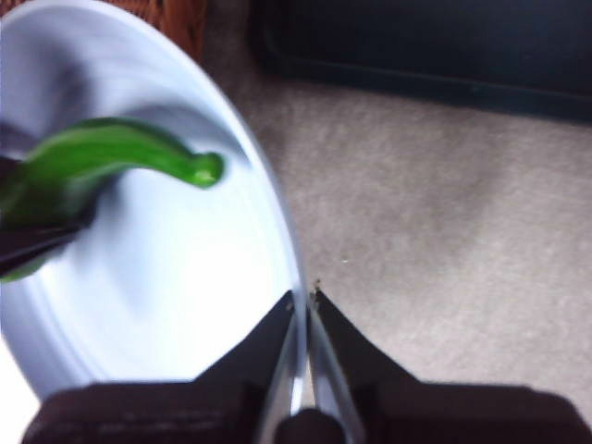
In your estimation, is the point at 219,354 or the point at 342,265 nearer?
the point at 219,354

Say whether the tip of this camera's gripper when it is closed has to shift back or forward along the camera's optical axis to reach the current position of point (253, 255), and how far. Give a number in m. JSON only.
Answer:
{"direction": "forward", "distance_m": 0.020}

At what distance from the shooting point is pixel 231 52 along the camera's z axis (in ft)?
0.840

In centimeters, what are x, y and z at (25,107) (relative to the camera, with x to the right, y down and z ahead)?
(-11.3, -4.6, 17.1)

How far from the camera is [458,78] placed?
19.7 centimetres

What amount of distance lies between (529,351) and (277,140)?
0.173 metres

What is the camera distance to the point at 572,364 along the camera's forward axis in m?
0.192

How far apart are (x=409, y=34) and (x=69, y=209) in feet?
0.579

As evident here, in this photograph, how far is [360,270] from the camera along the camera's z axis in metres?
0.235

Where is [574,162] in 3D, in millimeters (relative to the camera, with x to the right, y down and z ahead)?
(118, -25, 182)

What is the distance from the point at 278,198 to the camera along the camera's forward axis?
0.113 metres

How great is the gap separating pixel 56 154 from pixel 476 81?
179 millimetres

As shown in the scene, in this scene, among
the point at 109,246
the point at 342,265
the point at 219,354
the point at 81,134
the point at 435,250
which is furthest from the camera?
the point at 342,265

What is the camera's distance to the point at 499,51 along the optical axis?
18.7 cm

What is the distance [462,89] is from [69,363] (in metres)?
0.227

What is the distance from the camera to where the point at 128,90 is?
6.06 inches

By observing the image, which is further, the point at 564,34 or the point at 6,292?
the point at 6,292

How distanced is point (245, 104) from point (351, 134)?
0.237 ft

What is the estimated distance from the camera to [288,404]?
0.106 meters

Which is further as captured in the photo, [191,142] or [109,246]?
[109,246]

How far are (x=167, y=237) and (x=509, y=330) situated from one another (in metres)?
0.166

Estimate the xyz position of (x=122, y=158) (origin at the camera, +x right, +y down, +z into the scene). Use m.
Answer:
(-0.063, -0.022, 0.147)

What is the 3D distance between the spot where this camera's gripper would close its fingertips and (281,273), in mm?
18

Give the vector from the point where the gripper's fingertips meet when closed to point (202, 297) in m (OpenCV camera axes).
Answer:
(-0.042, 0.006, 0.039)

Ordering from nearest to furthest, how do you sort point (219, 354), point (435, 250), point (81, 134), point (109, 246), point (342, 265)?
point (81, 134)
point (219, 354)
point (109, 246)
point (435, 250)
point (342, 265)

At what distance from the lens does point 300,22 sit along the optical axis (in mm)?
230

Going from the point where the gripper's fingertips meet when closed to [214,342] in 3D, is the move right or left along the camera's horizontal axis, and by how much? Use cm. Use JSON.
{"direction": "left", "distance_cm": 3.7}
